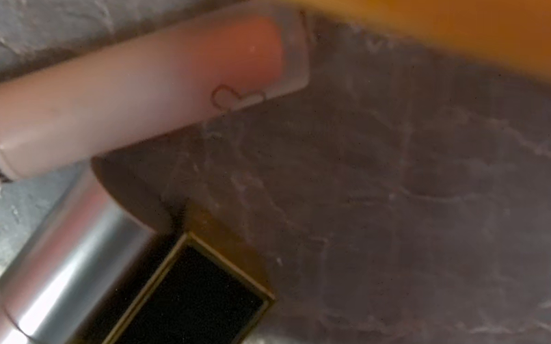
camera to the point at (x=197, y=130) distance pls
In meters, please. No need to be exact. 0.10 meters
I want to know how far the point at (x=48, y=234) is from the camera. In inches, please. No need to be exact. 3 inches
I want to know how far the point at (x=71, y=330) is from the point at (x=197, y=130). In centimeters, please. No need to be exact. 5 centimeters
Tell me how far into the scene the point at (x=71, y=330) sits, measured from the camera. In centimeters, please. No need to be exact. 9 centimeters
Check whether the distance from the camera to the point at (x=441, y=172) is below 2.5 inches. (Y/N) N
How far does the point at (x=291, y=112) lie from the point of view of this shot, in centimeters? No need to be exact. 11 centimeters
